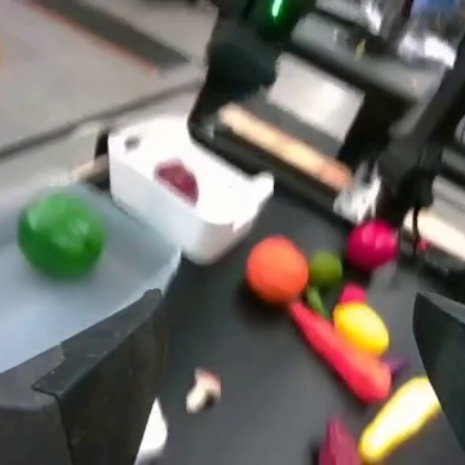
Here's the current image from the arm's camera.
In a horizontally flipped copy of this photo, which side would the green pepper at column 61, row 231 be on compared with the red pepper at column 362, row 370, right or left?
right
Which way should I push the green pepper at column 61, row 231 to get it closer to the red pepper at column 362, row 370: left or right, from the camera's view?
right
